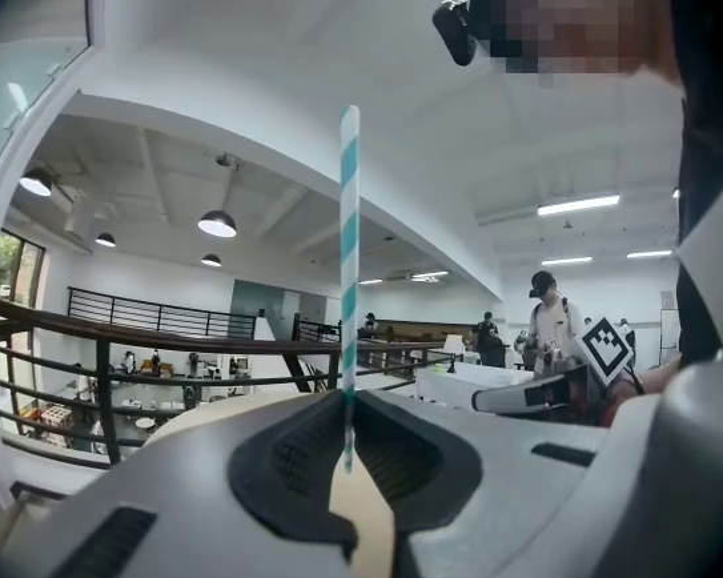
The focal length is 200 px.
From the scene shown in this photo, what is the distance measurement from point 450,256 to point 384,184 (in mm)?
1456

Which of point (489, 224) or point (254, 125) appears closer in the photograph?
point (254, 125)

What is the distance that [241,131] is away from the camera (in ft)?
2.939

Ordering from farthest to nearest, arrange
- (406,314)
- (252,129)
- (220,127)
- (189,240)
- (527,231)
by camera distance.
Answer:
(406,314)
(189,240)
(527,231)
(252,129)
(220,127)

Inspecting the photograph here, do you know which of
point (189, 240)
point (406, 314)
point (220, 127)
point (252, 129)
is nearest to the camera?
point (220, 127)

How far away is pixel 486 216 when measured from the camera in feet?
12.668

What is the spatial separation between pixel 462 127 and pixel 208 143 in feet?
9.094

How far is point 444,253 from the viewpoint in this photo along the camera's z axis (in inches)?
100.67

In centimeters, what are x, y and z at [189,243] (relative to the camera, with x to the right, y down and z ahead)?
(-472.0, -132.0, 443.2)

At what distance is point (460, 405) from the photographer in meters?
1.411

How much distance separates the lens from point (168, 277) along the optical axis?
4.202 m

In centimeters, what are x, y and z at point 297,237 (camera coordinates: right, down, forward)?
(-194.0, -158.3, 588.1)

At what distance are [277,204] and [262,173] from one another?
3.364 feet

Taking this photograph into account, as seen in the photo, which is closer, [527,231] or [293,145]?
[293,145]

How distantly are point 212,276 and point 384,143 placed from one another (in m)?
5.780

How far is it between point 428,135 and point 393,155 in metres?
0.796

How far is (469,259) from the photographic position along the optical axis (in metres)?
3.347

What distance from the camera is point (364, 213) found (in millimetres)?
1801

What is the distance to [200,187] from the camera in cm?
307.4

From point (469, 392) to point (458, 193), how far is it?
335.8cm

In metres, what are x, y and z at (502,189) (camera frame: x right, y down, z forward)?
(2.508, -1.764, 2.997)

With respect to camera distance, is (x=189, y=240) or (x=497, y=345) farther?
(x=189, y=240)

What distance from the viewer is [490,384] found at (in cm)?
136.0
